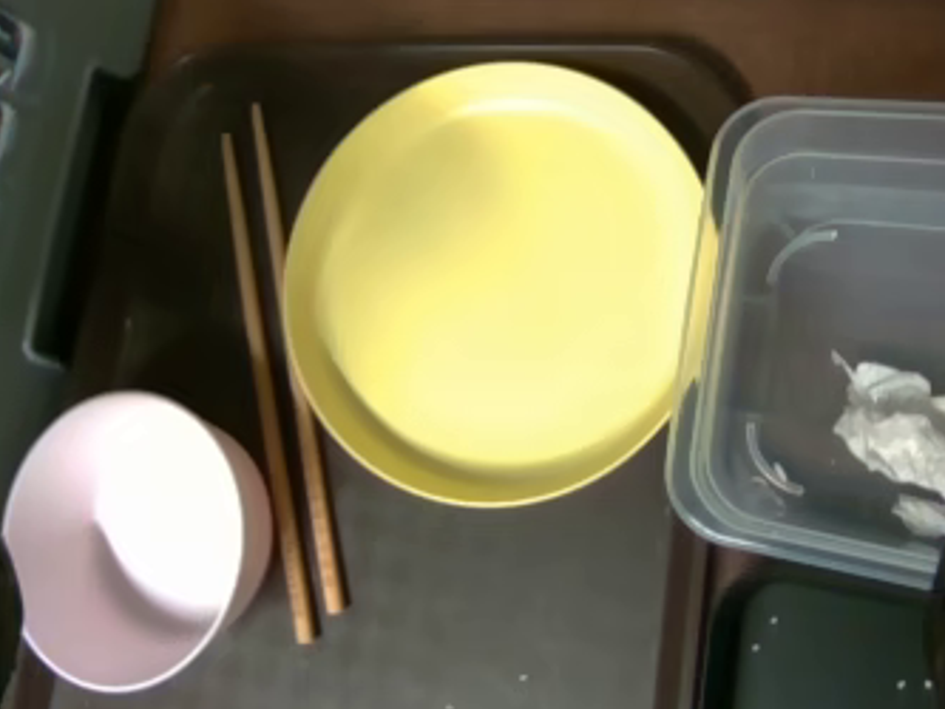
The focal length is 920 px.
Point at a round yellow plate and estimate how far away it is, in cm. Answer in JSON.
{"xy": [489, 256], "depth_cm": 40.0}
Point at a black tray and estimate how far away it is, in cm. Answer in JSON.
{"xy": [478, 679], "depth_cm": 36.6}
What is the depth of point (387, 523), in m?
0.391
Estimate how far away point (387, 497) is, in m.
0.393
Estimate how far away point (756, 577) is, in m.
0.341
